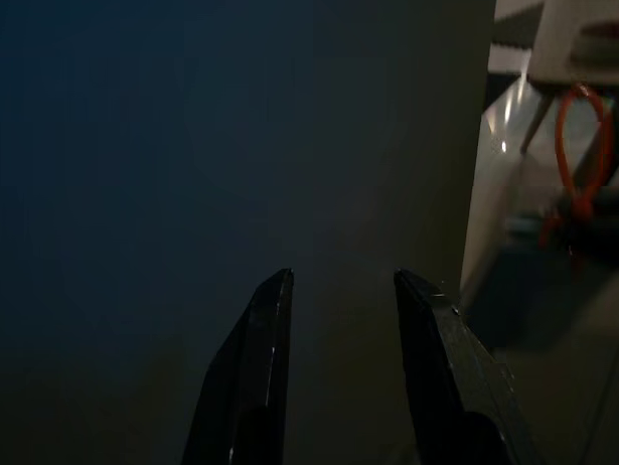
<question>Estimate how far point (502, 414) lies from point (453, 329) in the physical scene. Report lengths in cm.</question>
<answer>1.9 centimetres</answer>
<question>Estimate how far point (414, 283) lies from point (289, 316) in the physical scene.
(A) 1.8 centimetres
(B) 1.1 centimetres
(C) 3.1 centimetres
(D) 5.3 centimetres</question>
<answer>C</answer>
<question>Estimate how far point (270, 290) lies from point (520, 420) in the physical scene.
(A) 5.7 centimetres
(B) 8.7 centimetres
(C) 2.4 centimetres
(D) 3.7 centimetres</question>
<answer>A</answer>
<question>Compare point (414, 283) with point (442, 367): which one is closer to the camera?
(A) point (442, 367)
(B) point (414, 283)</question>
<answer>A</answer>
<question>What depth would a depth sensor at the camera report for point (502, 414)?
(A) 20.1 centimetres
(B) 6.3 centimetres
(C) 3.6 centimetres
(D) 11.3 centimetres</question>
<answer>B</answer>
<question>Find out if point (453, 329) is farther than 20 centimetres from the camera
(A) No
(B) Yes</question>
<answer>A</answer>
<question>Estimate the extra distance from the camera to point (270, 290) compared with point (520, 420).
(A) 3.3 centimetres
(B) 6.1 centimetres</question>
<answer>A</answer>
